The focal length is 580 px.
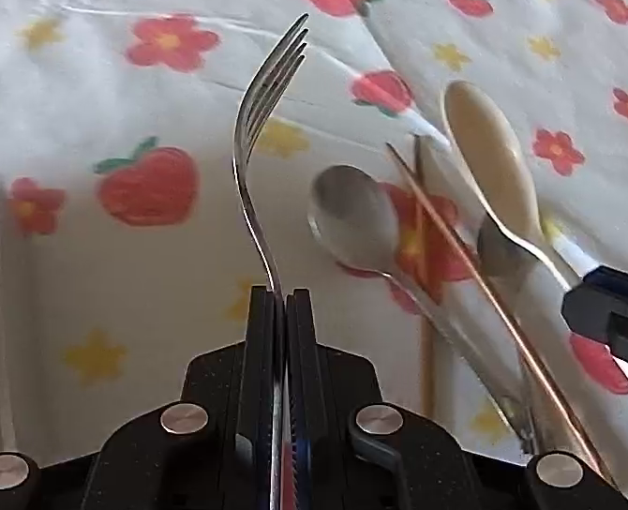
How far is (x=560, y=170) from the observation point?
310 millimetres

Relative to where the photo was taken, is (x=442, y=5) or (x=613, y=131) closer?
(x=613, y=131)

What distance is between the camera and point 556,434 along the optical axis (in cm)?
22.9

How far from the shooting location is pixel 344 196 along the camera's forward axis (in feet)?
0.85

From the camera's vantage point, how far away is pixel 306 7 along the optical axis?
0.35m

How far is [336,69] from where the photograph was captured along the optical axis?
0.33 metres

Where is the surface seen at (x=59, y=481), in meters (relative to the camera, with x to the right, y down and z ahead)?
(-0.036, 0.034, 0.073)

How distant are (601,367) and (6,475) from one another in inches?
10.10

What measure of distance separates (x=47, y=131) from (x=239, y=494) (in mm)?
255

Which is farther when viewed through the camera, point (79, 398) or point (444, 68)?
point (444, 68)

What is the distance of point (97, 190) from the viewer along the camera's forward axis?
261mm

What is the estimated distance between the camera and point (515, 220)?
196 millimetres

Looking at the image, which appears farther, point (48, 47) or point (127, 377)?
point (48, 47)

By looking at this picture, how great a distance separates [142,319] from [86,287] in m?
0.03

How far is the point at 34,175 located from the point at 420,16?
0.884ft

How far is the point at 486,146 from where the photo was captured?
19.8cm

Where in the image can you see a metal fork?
(246,143)

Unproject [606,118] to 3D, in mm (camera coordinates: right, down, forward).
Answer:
(197, -84, 342)
